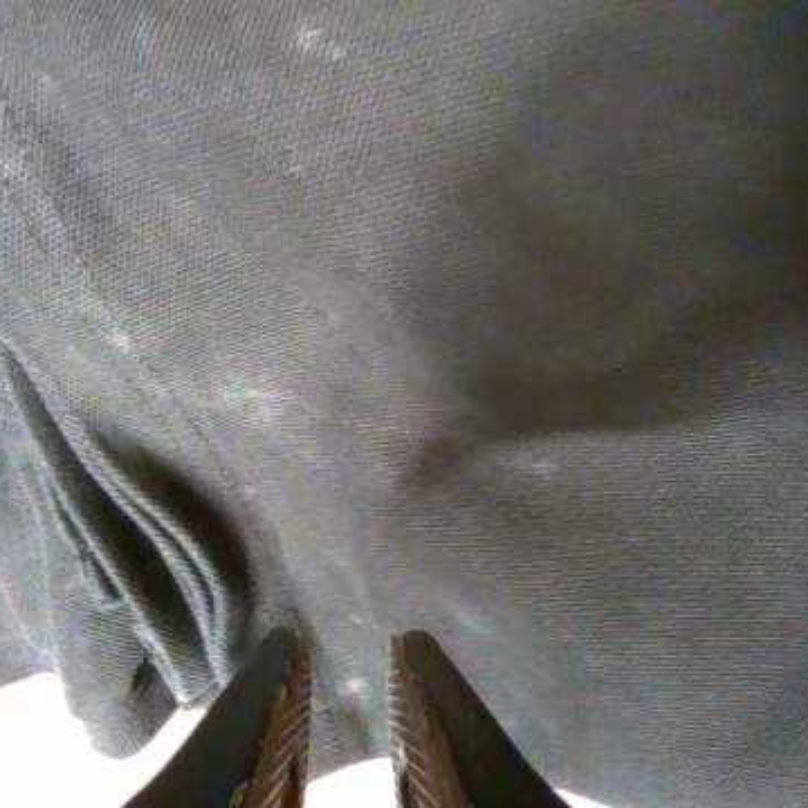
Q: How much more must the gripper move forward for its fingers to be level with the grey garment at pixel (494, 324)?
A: 2.8 cm.
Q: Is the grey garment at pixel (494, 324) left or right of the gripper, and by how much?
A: I'd say 2.1 cm to the right.
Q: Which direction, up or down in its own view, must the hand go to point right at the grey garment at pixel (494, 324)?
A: Needs to go up.
